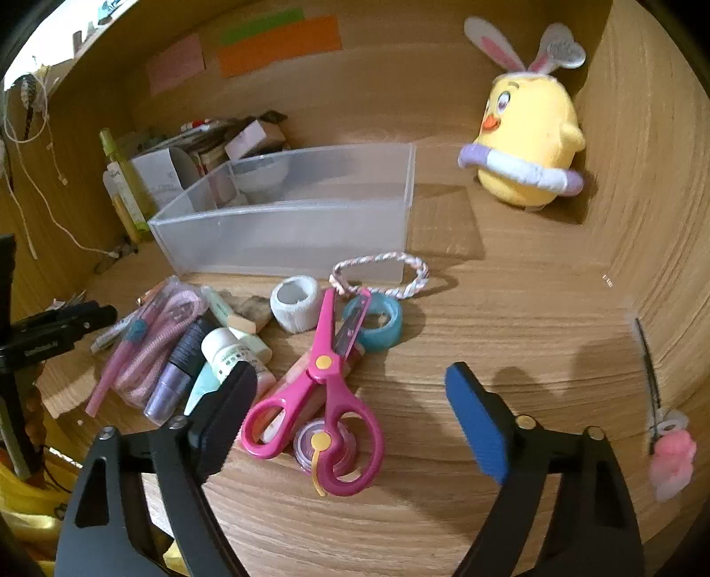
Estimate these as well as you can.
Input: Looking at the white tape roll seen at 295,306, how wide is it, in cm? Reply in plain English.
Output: A gripper closing on the white tape roll seen at 295,306 needs an opening of about 3.6 cm.
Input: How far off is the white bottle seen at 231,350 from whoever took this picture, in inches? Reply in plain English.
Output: In this image, the depth of the white bottle seen at 231,350 is roughly 6.0 in.
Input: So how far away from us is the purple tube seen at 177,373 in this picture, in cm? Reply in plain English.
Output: The range from the camera to the purple tube seen at 177,373 is 15.8 cm.
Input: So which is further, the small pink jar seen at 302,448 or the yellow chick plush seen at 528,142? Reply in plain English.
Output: Given the small pink jar seen at 302,448 and the yellow chick plush seen at 528,142, the farther one from the lens is the yellow chick plush.
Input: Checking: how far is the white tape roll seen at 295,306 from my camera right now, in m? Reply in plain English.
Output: The distance between the lens and the white tape roll seen at 295,306 is 0.183 m.
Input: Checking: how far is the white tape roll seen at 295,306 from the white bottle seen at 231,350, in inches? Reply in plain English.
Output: The estimated distance from the white bottle seen at 231,350 to the white tape roll seen at 295,306 is 2.1 in.
